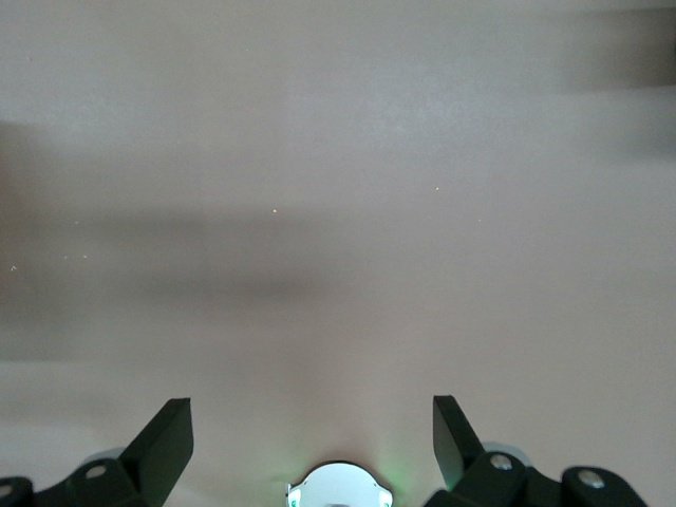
the point at 622,172 depth	24 inches.
camera-to-point at 161,395 distance	28 inches.
depth at the point at 254,161	24 inches.
point-to-point distance the point at 622,172–the point at 607,388	14 inches.
